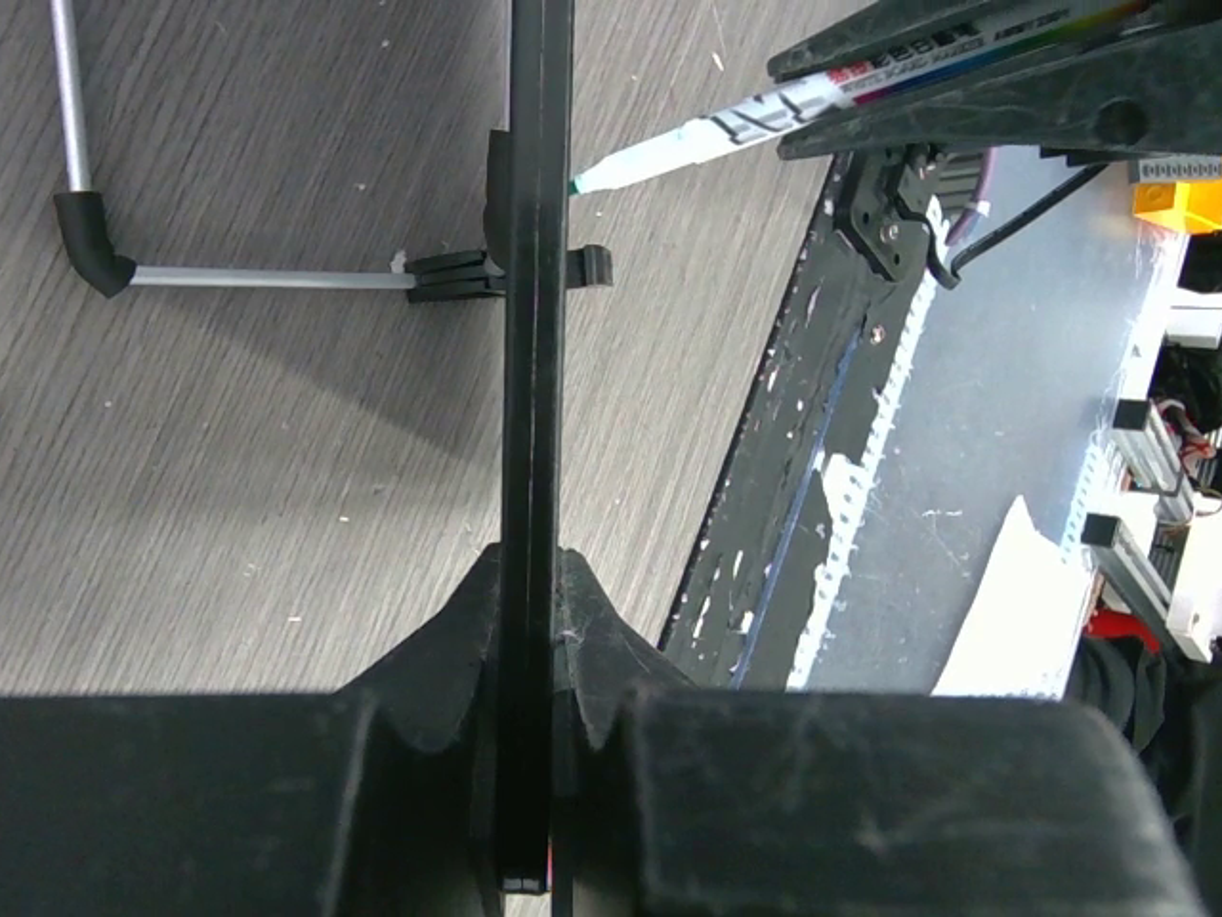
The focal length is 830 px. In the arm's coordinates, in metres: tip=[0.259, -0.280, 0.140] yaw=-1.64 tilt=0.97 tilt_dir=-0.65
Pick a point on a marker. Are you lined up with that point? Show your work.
Marker: at (976, 42)
Where the gripper would land, going straight down: (264, 487)
Gap right in the picture ≈ 0.090 m
Gap up in the picture ≈ 0.102 m
Picture right, in the arm's axes = (cos(yaw), sin(yaw)) = (cos(-1.64), sin(-1.64)) = (-0.069, -0.998)
Picture up, in the arm's axes = (-sin(yaw), cos(yaw)) = (0.998, -0.069)
Move = gap right * picture right + gap up * picture up = 0.090 * (-0.069, -0.998) + 0.102 * (0.998, -0.069) = (0.096, -0.097) m
Target = tip + move = (0.259, -0.280) + (0.096, -0.097) = (0.355, -0.377) m
Distance to move = sqrt(0.096^2 + (-0.097)^2) = 0.136 m
Lined up (within 0.02 m)? 0.136 >= 0.02, so no
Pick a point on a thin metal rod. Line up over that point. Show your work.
Thin metal rod: at (149, 276)
Where the gripper would land, going straight down: (264, 487)
Gap right in the picture ≈ -0.030 m
Gap up in the picture ≈ 0.060 m
Picture right, in the arm's axes = (cos(yaw), sin(yaw)) = (cos(-1.64), sin(-1.64)) = (-0.069, -0.998)
Picture up, in the arm's axes = (-sin(yaw), cos(yaw)) = (0.998, -0.069)
Move = gap right * picture right + gap up * picture up = -0.030 * (-0.069, -0.998) + 0.060 * (0.998, -0.069) = (0.062, 0.026) m
Target = tip + move = (0.259, -0.280) + (0.062, 0.026) = (0.321, -0.254) m
Distance to move = sqrt(0.062^2 + 0.026^2) = 0.067 m
Already lined up (within 0.02 m)? 0.067 >= 0.02, so no
